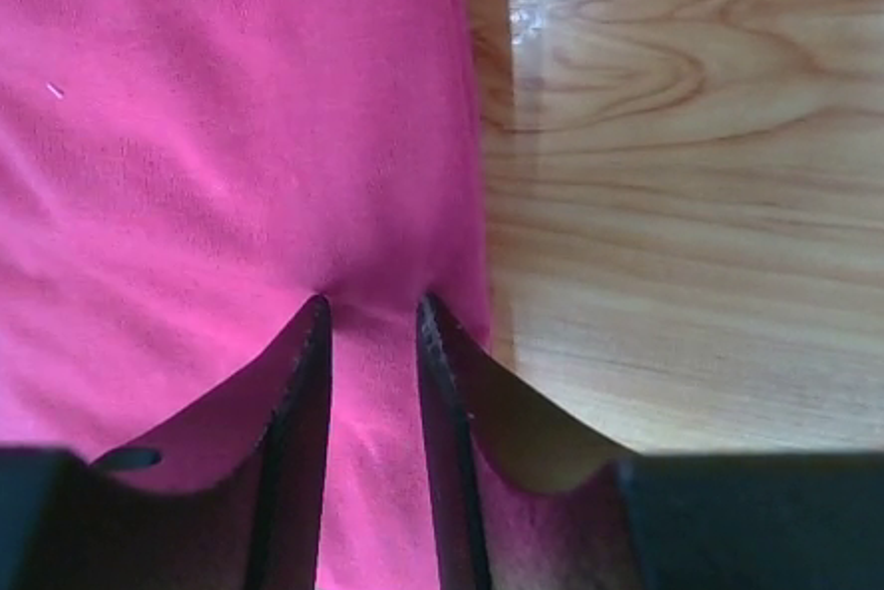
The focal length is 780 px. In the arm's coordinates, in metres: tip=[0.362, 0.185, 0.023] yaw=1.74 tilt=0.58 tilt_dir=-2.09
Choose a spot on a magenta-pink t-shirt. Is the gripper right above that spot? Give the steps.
Magenta-pink t-shirt: pixel (154, 102)
Spot straight below the gripper: (376, 319)
Error right in the image ≈ -0.043 m
Error up in the image ≈ 0.038 m
Image right, in the arm's axes = (cos(yaw), sin(yaw)) = (cos(1.74), sin(1.74)) = (-0.168, 0.986)
Image up, in the arm's axes = (-sin(yaw), cos(yaw)) = (-0.986, -0.168)
Move = error right × image right + error up × image up = -0.043 × (-0.168, 0.986) + 0.038 × (-0.986, -0.168) = (-0.030, -0.049) m
Target = tip + move = (0.362, 0.185) + (-0.030, -0.049) = (0.332, 0.136) m
Distance to move = √((-0.030)² + (-0.049)²) = 0.057 m
Lined up (within 0.02 m)? 0.057 ≥ 0.02, so no
